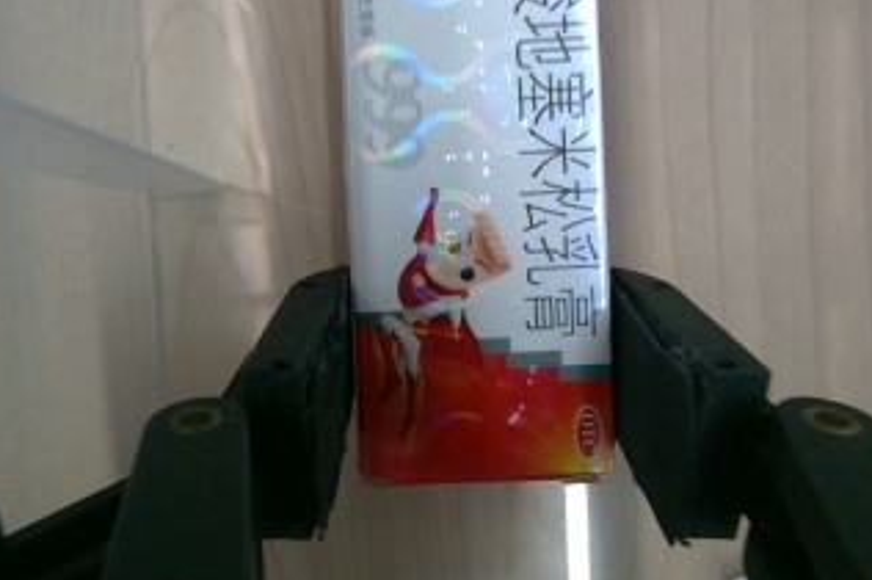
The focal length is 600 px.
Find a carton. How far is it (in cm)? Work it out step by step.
Pixel: (478, 153)
Edge pixels: (352, 216), (603, 205)
Apparent size = √((603 − 352)² + (216 − 205)²) = 251 px
Physical size ≈ 3.6 cm
Distance = focal length × physical size ÷ apparent size = 600 × 3.6 ÷ 251 = 8.6 cm
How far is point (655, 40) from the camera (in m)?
0.117
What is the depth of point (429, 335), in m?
0.079
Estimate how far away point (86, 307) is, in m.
0.120
